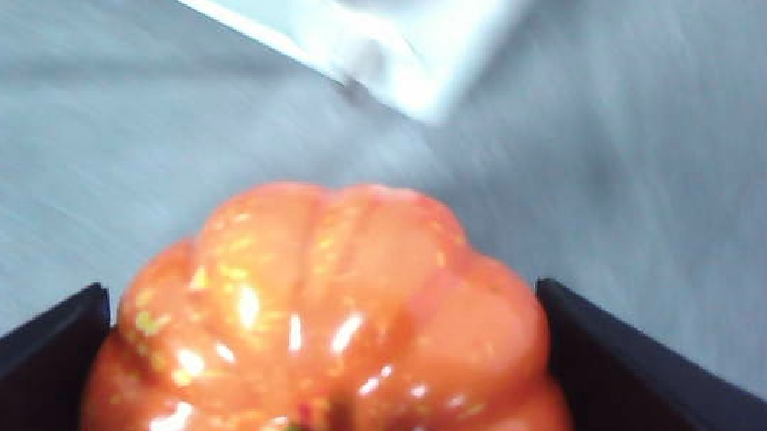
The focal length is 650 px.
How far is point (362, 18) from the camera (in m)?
0.207
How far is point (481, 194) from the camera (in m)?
0.283
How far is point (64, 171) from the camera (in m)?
0.286
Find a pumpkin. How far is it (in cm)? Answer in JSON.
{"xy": [330, 357], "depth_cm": 8.3}
